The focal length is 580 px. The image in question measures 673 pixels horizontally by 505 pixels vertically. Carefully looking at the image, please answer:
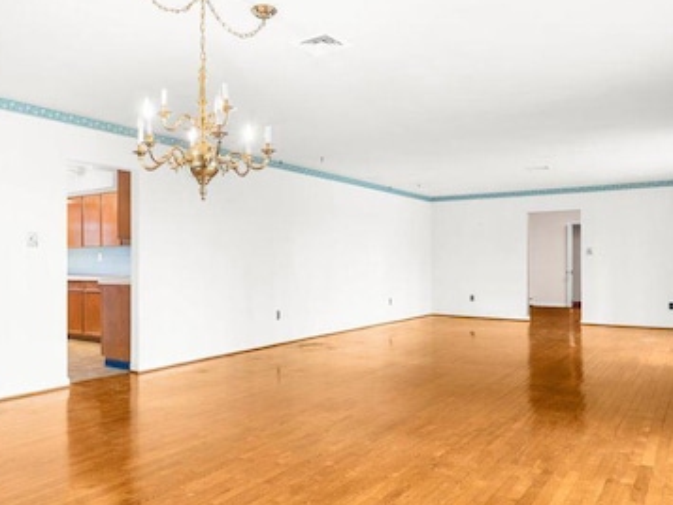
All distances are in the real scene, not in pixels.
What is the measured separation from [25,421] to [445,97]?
14.2ft

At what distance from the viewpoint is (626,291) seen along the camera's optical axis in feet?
35.6

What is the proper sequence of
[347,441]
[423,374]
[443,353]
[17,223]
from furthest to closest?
[443,353]
[423,374]
[17,223]
[347,441]

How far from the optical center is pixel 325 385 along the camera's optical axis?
5.66 m

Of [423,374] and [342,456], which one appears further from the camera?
[423,374]

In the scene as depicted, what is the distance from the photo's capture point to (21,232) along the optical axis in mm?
5123

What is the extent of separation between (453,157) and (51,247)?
5.22 metres

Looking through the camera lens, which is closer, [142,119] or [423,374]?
[142,119]

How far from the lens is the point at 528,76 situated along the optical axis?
4.67 m

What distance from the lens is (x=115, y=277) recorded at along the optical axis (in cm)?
677

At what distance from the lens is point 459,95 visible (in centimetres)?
514

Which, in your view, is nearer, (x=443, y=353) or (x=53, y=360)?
(x=53, y=360)

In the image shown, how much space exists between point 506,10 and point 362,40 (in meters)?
0.89

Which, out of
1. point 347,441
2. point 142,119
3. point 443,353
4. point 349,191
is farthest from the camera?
point 349,191

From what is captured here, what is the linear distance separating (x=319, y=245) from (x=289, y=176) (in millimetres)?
1282

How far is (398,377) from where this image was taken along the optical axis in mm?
6052

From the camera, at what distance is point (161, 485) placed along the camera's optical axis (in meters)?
3.05

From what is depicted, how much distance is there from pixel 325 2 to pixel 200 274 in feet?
14.2

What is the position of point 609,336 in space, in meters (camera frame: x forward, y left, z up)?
(9.42, -4.29, -1.35)

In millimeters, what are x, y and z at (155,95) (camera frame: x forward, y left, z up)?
(5043, 1571, 1350)

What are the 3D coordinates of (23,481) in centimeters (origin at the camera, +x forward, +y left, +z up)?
(307, 173, -127)

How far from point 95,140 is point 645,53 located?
4.84 meters

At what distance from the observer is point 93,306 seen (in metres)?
8.38
